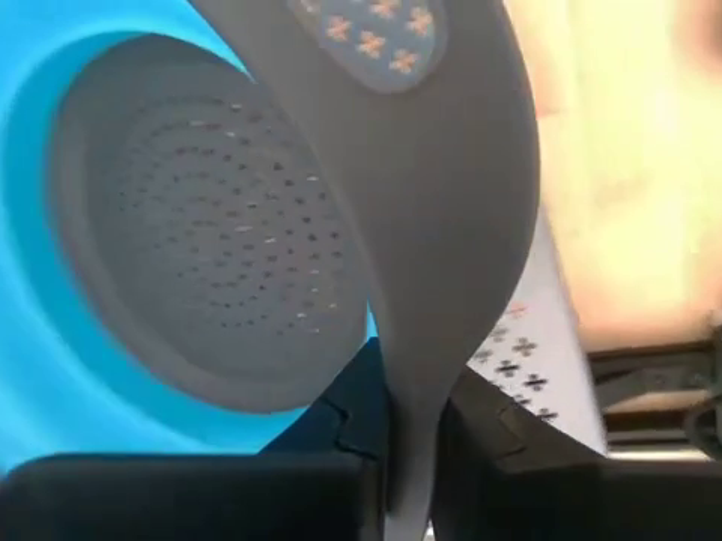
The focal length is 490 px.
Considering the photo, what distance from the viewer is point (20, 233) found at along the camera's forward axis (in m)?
0.160

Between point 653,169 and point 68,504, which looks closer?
point 68,504

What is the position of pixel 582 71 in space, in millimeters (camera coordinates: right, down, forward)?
(121, -109, 265)

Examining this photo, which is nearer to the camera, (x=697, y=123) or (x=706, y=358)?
(x=697, y=123)

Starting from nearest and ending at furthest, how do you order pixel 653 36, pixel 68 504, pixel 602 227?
pixel 68 504 < pixel 653 36 < pixel 602 227

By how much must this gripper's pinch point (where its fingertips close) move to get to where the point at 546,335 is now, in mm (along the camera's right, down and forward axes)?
(52, 3, 55)

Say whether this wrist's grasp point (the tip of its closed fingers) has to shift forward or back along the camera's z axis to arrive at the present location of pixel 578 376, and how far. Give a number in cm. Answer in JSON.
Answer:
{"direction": "forward", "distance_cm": 5.9}

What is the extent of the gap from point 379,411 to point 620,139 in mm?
266

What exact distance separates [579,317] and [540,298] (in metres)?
0.189

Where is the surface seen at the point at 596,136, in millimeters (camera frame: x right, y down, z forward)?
(134, -77, 276)

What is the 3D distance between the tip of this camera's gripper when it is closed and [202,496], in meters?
0.079

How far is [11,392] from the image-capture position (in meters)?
0.164

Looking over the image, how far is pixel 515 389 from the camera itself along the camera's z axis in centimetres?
17.8

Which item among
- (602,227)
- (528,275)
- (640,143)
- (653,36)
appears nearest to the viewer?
(528,275)

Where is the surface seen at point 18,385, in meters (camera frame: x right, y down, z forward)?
(-0.117, 0.039, 0.165)

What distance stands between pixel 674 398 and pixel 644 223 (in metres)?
0.120

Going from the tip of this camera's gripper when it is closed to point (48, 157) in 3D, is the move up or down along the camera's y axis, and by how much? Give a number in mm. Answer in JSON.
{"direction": "up", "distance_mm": 56}

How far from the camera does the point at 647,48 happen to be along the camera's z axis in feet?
0.828

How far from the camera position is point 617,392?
31.3cm

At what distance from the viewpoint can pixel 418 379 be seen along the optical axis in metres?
0.077

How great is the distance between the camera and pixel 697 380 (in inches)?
11.75

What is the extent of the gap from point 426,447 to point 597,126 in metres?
0.253

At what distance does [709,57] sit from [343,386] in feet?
0.915

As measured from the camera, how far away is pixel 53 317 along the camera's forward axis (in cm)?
16.8

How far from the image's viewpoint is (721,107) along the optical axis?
0.254 meters

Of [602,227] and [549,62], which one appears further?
[602,227]

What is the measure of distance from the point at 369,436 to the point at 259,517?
30mm
